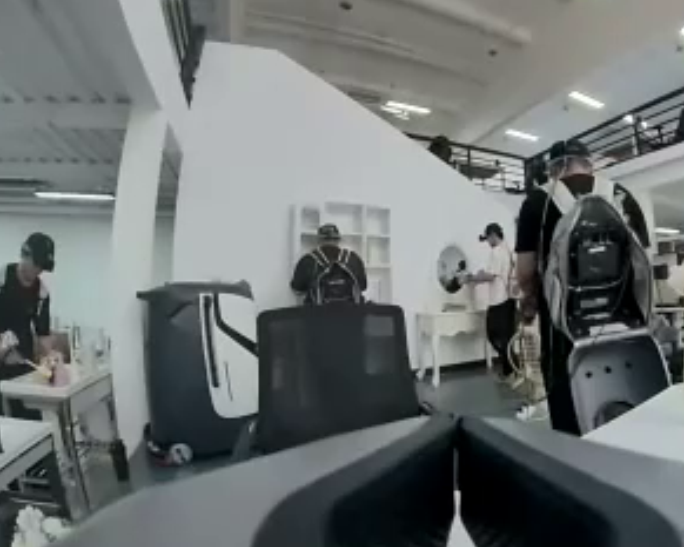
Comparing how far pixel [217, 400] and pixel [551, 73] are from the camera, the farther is pixel [551, 73].
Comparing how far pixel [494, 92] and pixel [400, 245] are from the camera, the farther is pixel [494, 92].
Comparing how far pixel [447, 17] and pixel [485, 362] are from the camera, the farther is pixel [447, 17].
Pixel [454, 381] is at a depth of 408 cm.
